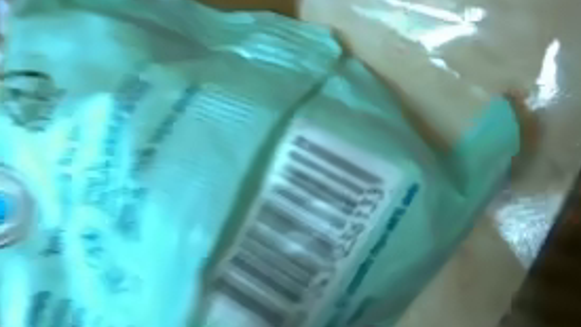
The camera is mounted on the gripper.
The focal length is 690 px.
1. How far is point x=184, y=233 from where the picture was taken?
9 centimetres
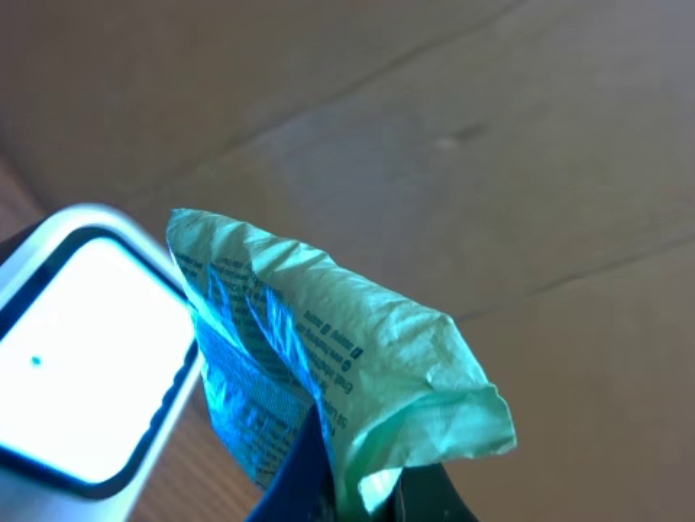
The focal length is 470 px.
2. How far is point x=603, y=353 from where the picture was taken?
27 centimetres
